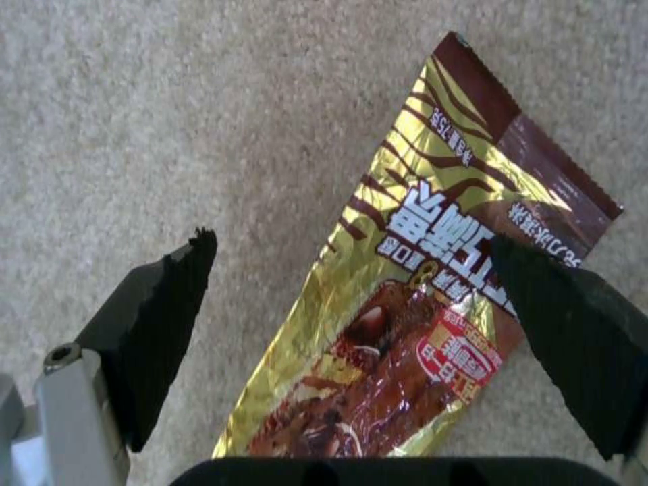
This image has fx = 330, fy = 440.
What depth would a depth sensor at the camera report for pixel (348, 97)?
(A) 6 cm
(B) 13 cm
B
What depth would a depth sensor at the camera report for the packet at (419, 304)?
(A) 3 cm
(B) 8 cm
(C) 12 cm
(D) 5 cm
C
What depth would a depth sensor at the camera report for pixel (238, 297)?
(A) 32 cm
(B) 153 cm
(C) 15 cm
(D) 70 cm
C
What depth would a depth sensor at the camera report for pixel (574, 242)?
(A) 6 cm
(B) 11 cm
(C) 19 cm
B
